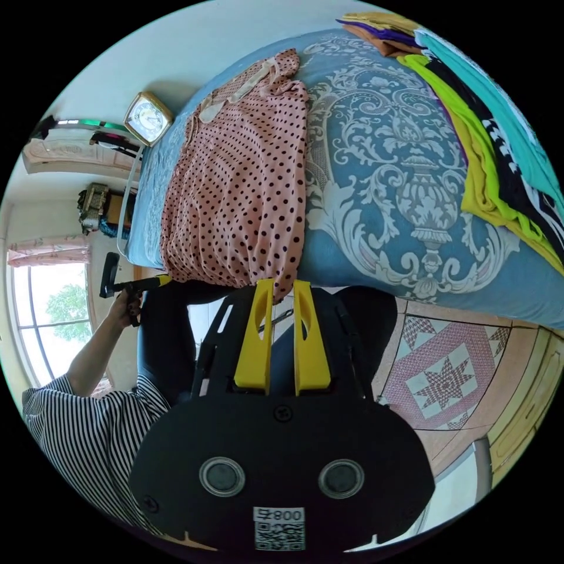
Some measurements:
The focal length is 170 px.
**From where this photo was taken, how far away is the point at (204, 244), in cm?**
The depth is 36.8 centimetres.

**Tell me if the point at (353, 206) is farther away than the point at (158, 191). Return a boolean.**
False

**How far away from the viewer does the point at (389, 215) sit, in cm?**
Depth: 18.8 centimetres.

